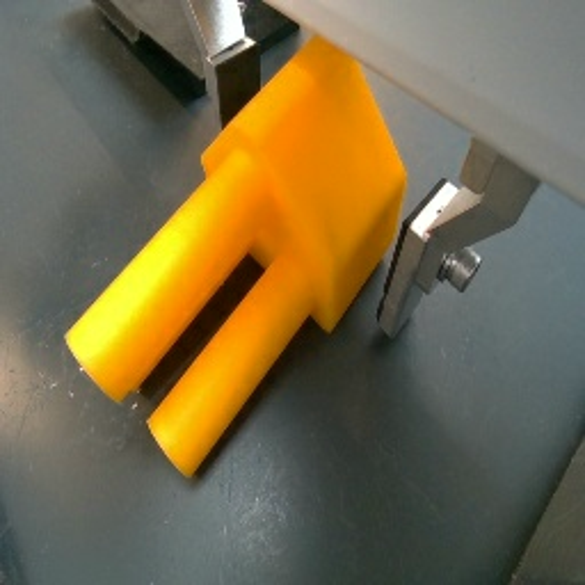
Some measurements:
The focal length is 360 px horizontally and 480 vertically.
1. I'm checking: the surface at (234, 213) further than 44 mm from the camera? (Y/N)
Y
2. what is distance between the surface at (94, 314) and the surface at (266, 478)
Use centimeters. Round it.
Roughly 6 cm.
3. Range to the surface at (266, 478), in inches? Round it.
It's about 5 in away.
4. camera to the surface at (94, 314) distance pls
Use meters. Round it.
It's about 0.09 m away.
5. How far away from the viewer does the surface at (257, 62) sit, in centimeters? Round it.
About 19 cm from the camera.
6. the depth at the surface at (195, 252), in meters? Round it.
I'd estimate 0.10 m.
